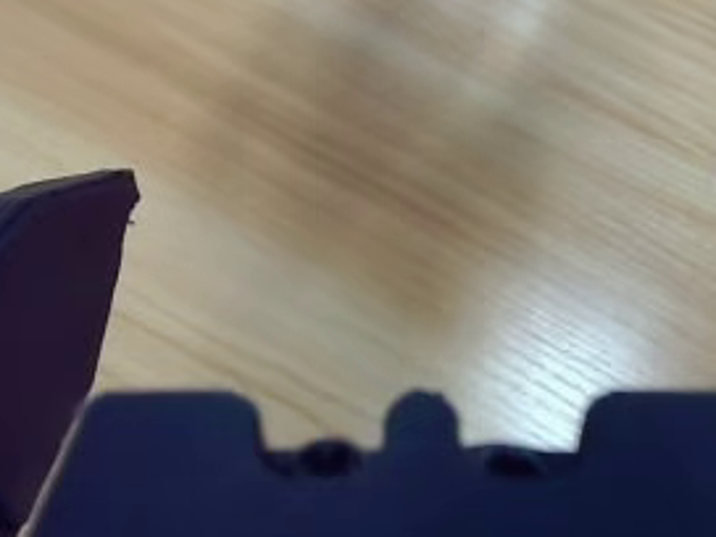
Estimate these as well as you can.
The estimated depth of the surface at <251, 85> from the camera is 29 centimeters.
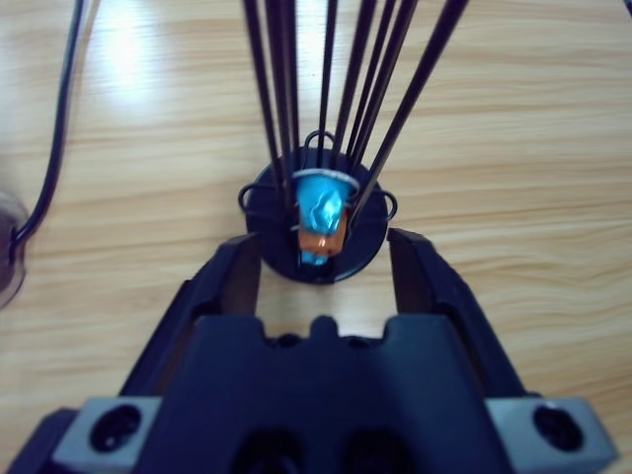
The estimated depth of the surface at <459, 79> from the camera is 27 centimeters.
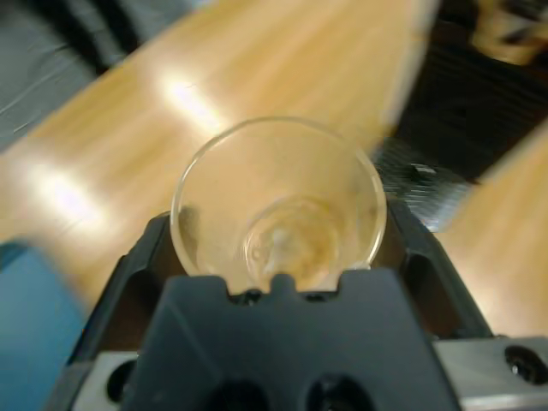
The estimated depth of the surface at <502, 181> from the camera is 24 centimeters.
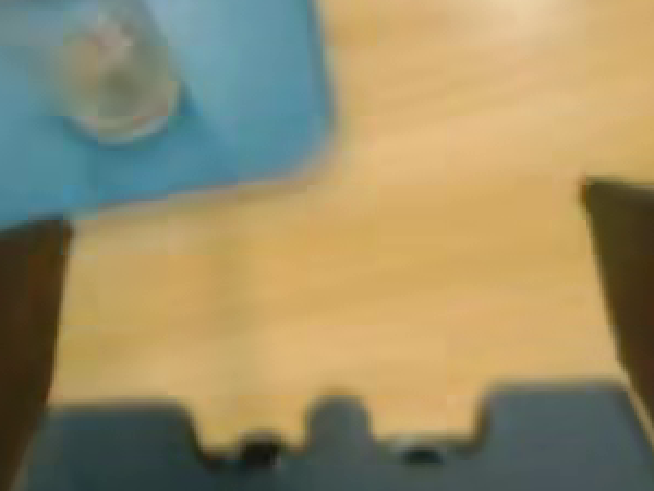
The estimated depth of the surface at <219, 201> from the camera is 34 centimeters.
